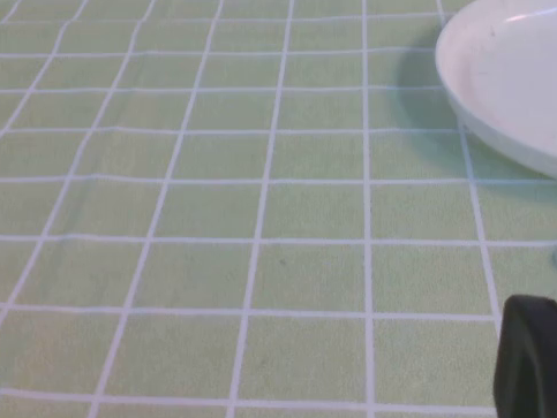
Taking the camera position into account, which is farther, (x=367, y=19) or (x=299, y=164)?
(x=367, y=19)

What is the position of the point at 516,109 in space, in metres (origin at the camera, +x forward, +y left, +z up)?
(0.357, -0.122, 0.051)

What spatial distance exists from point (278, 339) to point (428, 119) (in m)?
0.16

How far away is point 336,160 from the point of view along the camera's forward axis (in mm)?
341

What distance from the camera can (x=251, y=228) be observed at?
1.017 ft

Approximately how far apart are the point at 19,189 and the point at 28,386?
0.386 ft

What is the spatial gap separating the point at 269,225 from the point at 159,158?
0.08 m

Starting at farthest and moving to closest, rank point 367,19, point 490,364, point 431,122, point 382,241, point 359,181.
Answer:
1. point 367,19
2. point 431,122
3. point 359,181
4. point 382,241
5. point 490,364

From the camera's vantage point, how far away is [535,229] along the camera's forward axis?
0.30 metres

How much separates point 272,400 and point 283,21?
27.7 centimetres

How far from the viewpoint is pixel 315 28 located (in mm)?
439

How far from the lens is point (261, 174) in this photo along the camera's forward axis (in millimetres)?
337

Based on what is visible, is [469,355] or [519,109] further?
[519,109]

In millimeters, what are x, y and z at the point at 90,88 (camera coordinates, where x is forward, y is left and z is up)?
(405, 109, 70)

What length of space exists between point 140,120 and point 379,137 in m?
0.13

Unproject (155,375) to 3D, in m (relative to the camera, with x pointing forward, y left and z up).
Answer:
(0.257, 0.045, -0.061)

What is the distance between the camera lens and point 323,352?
25.8 centimetres

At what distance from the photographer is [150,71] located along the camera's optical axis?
16.32 inches

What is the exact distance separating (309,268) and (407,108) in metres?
0.12

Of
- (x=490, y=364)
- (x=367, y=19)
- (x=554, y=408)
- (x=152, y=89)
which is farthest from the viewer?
(x=367, y=19)

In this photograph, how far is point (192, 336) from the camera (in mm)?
269

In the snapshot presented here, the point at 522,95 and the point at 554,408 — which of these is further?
the point at 522,95

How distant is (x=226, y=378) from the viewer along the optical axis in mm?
254
